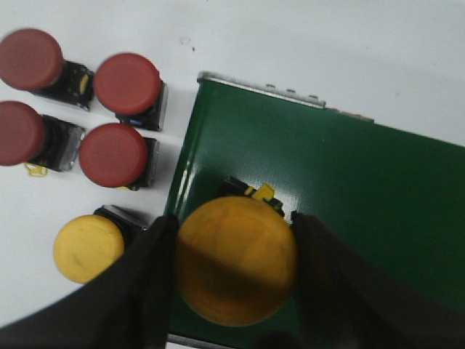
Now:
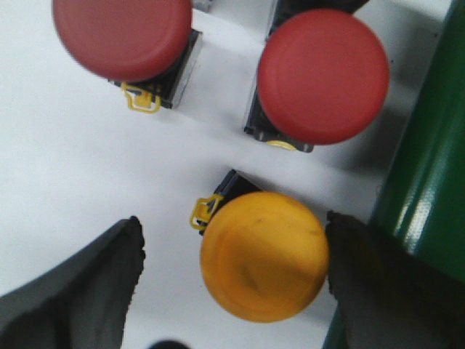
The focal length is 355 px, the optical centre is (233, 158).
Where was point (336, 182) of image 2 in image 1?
hidden
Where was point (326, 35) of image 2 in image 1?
[108, 134]
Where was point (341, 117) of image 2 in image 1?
[120, 173]
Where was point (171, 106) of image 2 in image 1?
[61, 170]
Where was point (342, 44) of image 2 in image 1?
[117, 138]
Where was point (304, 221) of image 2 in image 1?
[104, 227]
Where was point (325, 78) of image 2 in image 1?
[110, 154]
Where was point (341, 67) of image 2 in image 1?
[117, 149]
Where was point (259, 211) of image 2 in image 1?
[80, 224]
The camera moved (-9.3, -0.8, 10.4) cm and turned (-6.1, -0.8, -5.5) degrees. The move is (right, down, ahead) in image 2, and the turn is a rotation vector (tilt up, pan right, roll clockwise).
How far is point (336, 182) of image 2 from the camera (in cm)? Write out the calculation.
Same point in image 1: hidden, so can't triangulate
Estimated depth ~ 18.1 cm
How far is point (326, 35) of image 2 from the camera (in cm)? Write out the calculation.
Same point in image 1: (108, 134)
Lens distortion: small
Corrected for the turn = (108, 134) rotated by (6.1, 0.8, 5.5) degrees = (116, 84)
Disparity in x = 116 - 326 = -210 px
Pixels from centre = 116 - 233 = -117 px
Depth = (focal length * move right - pixels from centre * move ahead) / disparity = (355 * (-9.3) - (-117) * 10.4) / (-210) = (-3301.5 - (-1216.8)) / (-210) = -2084.7 / (-210) = 9.9 cm
